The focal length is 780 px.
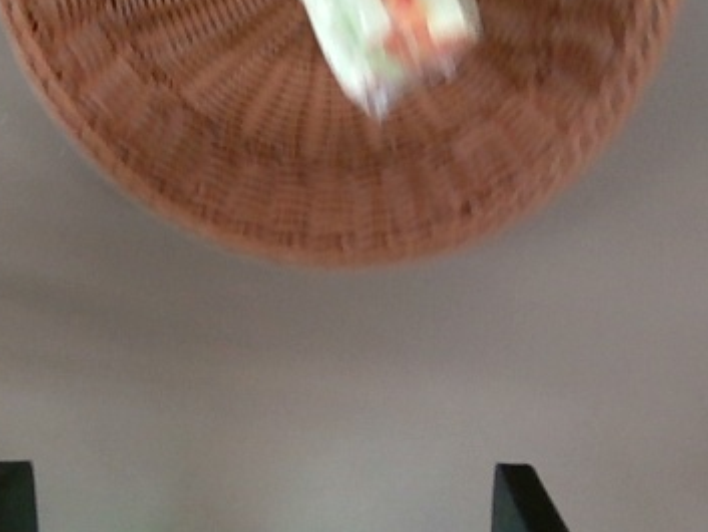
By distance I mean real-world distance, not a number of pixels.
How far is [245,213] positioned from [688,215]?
0.785ft

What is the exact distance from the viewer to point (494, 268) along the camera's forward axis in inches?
17.88

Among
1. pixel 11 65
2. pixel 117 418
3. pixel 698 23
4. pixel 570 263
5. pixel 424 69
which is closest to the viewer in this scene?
pixel 424 69

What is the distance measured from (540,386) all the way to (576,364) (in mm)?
28

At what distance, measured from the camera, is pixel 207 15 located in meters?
0.376

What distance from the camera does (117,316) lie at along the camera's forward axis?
49.6 cm

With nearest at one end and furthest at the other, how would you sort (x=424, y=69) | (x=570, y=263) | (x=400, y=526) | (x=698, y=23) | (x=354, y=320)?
(x=424, y=69) → (x=698, y=23) → (x=570, y=263) → (x=354, y=320) → (x=400, y=526)

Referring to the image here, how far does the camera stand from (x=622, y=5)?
1.095 ft

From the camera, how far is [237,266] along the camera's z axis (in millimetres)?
467

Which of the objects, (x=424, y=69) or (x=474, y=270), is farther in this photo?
(x=474, y=270)

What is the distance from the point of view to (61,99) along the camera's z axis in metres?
0.362

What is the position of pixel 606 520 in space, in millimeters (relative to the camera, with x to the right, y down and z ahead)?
(177, 178, 560)

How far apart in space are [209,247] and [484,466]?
0.242 meters

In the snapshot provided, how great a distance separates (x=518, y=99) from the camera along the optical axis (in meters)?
0.382

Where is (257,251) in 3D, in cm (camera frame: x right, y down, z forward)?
(-4.9, -0.8, 39.7)

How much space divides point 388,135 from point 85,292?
221mm

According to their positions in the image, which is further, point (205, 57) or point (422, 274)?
point (422, 274)

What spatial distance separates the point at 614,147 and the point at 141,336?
30.9 centimetres

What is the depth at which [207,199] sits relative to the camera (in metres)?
0.399

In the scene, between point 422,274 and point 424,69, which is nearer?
point 424,69

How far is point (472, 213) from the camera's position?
1.267ft

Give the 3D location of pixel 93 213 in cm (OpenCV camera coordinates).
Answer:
(-15.4, -3.1, 45.4)

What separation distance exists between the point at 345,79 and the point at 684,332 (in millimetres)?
298
